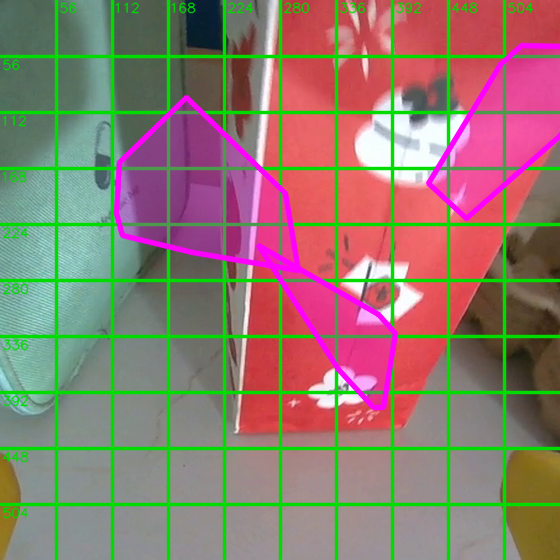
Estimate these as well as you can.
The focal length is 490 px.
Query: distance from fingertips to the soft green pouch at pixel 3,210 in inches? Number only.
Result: 7.3
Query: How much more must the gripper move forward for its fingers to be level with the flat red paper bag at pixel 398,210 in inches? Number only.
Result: 4.6
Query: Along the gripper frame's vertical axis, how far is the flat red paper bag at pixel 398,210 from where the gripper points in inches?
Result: 0.8 up
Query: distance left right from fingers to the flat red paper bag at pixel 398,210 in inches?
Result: 2.2 right
